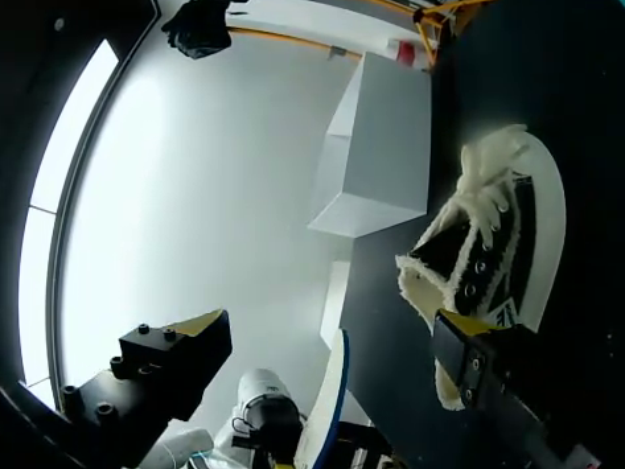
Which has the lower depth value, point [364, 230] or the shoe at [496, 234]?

the shoe at [496, 234]

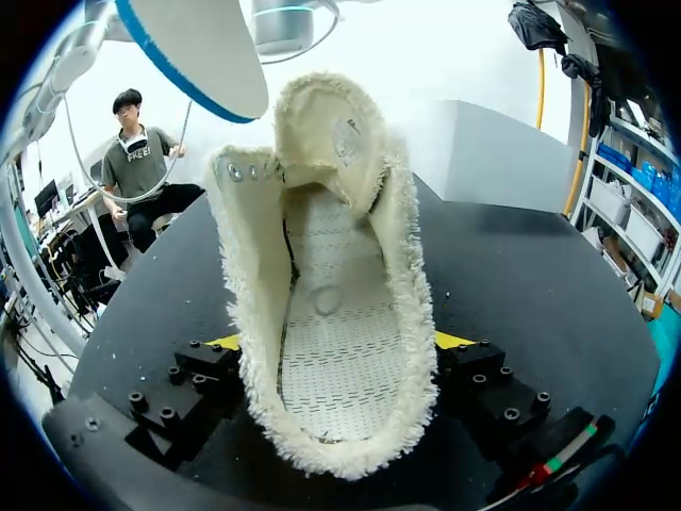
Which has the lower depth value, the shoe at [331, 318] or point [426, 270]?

the shoe at [331, 318]

